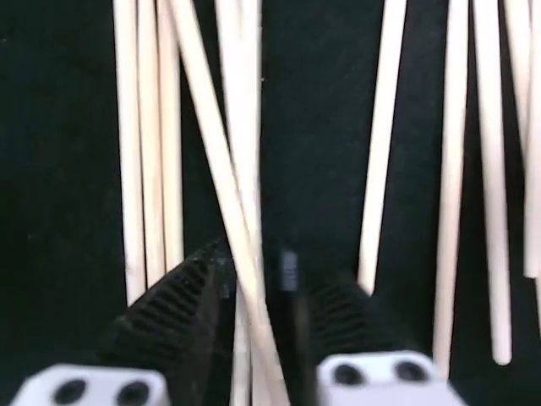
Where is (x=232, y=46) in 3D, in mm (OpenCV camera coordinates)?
(-13, -45, 110)

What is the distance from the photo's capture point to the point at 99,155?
0.118 meters

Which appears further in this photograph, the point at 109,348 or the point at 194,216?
the point at 194,216

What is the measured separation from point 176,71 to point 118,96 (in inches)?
0.74

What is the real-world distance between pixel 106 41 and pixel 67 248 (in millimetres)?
66

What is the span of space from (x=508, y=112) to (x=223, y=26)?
0.299ft

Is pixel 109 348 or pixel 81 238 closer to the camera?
pixel 109 348

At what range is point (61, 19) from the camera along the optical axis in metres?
0.108

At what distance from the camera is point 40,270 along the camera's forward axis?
12.7cm

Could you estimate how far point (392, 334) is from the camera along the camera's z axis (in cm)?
8.8

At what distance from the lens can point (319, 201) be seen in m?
0.126

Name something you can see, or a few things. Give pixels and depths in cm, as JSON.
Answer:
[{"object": "loose chopsticks", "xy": [382, 143], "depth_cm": 12.0}]

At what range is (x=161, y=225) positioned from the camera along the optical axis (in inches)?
4.92

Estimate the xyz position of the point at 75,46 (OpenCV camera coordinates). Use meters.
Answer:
(-0.058, -0.045, 0.110)

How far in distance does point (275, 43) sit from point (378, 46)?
0.031m

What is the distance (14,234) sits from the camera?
0.123 m

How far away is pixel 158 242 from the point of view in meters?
0.126
